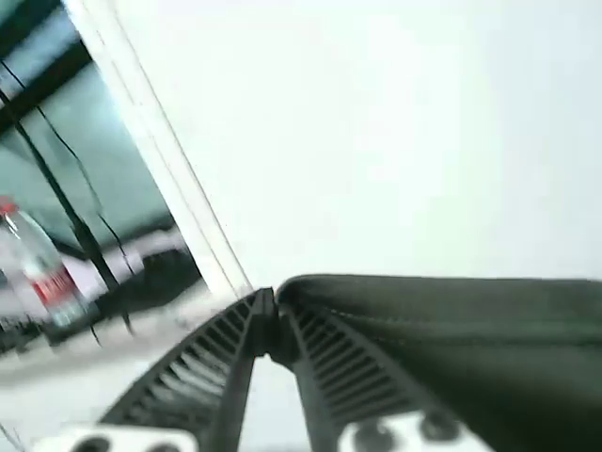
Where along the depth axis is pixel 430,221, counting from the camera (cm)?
I'd estimate 45.5cm.

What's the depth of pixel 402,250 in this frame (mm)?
Roughly 476mm from the viewpoint.

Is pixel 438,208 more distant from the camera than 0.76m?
no

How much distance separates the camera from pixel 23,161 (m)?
It's 0.873m away.

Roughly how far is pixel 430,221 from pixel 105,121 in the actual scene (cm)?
They're about 60.7cm apart.

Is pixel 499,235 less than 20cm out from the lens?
no

